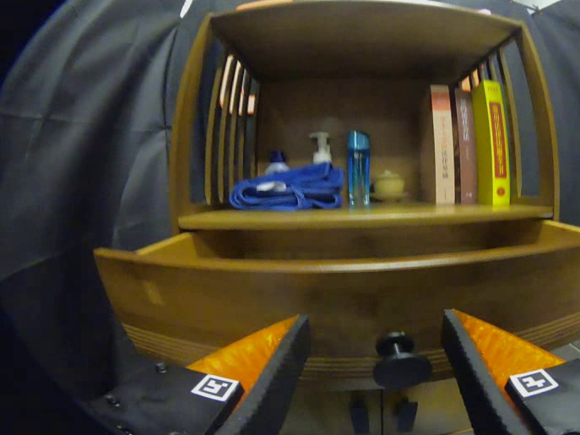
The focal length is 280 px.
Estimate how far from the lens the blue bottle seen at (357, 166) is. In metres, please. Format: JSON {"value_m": 0.646}
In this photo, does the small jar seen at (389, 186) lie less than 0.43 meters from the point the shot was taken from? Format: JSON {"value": false}
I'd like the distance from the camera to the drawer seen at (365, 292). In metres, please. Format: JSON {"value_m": 0.157}
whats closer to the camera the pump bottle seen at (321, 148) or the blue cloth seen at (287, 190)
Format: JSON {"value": "blue cloth"}
